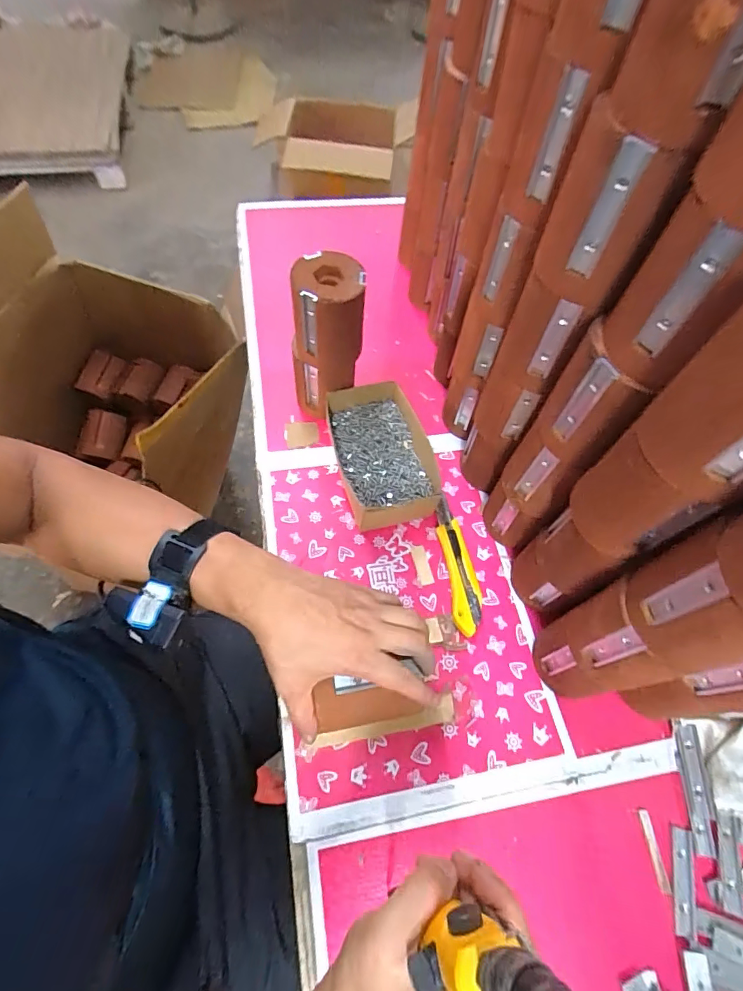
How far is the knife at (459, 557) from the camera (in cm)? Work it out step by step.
Edge pixels: (443, 494), (471, 637)
Physical span parallel to the image plane ≈ 17.2 cm
Span in the image = √((471 − 443)² + (637 − 494)²) = 146 px
Focal length ≈ 460 px
Depth = focal length × physical span ÷ span in the image = 460 × 17.2 ÷ 146 = 54.2 cm
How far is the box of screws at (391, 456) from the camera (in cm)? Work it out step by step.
Edge pixels: (369, 384), (403, 524)
Physical span parallel to the image plane ≈ 18.3 cm
Span in the image = √((403 − 369)² + (524 − 384)²) = 144 px
Depth = focal length × physical span ÷ span in the image = 460 × 18.3 ÷ 144 = 58.5 cm
